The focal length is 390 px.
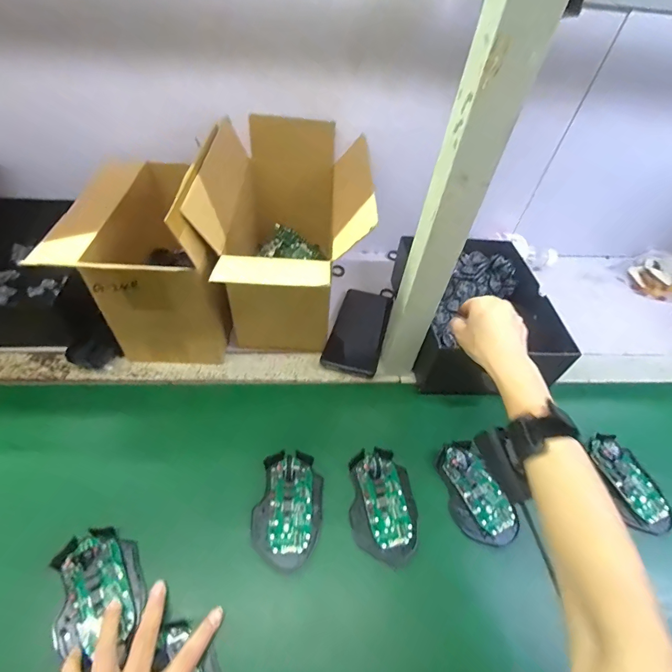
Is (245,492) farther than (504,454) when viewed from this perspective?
Yes

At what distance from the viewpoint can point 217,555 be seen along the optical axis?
51.2 centimetres

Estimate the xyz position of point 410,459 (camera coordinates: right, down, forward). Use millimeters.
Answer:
(100, 166, 518)

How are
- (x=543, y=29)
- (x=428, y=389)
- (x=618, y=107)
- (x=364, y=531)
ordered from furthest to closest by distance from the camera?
(x=618, y=107) → (x=428, y=389) → (x=364, y=531) → (x=543, y=29)

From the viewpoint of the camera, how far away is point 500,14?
236mm

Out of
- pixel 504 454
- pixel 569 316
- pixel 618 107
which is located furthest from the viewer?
pixel 618 107

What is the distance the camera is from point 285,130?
0.57 metres

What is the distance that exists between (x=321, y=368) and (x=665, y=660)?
1.353 feet

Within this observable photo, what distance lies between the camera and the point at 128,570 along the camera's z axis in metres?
0.39

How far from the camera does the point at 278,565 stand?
402 millimetres

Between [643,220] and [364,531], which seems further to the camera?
[643,220]

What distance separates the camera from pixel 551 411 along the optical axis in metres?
0.32

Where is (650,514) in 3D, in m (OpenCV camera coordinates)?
(0.370, 0.210, 0.453)

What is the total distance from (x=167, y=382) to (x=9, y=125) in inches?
23.89

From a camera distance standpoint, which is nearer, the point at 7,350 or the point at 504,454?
the point at 504,454

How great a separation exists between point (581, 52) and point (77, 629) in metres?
0.89

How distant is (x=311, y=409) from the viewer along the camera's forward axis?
55.9 centimetres

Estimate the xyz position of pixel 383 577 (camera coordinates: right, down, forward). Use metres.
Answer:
(0.058, 0.295, 0.471)

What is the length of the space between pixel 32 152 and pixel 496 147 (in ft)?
2.88

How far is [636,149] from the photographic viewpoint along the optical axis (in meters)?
0.82

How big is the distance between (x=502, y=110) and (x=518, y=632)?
1.474 ft

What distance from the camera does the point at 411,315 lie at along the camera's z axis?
0.44 metres

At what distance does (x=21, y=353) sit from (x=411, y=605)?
0.61m
